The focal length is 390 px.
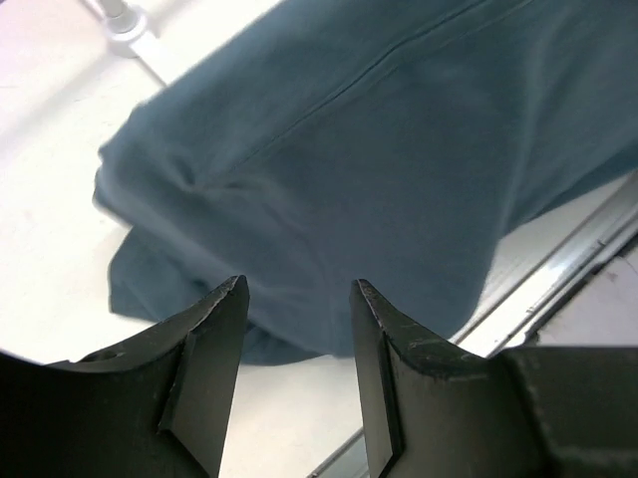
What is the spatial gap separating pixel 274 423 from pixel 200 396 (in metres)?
0.313

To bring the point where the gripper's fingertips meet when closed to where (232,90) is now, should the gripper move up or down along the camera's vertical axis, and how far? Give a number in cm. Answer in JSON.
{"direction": "up", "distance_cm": 7.1}

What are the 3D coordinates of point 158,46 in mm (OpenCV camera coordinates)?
(-182, -233, 459)

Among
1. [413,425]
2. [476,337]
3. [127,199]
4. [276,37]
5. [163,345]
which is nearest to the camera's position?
[413,425]

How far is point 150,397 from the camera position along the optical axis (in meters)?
0.065

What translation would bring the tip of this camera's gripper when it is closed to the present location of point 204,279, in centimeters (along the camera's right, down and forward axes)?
(-9.8, 1.9, 22.9)

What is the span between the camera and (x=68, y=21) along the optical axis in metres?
0.503

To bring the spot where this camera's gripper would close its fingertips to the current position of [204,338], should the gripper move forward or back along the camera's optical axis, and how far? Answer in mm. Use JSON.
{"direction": "back", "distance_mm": 53}

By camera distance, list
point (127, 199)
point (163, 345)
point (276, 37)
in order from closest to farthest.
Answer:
point (163, 345) < point (276, 37) < point (127, 199)

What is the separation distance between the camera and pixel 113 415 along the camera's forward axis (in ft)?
0.182

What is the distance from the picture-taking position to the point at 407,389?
0.061 metres

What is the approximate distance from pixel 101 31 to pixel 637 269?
664 millimetres

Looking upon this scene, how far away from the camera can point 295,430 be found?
0.371 m

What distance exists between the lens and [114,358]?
72mm

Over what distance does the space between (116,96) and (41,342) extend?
296 mm

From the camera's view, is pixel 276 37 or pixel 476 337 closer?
pixel 276 37

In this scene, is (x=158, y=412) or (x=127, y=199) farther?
(x=127, y=199)

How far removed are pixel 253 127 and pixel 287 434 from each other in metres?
0.319

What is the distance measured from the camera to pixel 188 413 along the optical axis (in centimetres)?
8.5

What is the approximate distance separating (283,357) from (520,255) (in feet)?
0.834

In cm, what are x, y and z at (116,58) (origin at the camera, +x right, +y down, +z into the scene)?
(-24.4, -23.1, 48.4)

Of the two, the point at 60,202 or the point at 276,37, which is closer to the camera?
the point at 276,37

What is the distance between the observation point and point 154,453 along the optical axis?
0.071 meters

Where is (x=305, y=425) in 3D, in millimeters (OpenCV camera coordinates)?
(-6, 175, 371)

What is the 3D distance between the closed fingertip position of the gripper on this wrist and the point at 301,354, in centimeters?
24.5

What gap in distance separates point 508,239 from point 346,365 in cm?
20.5

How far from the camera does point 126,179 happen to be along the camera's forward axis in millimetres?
160
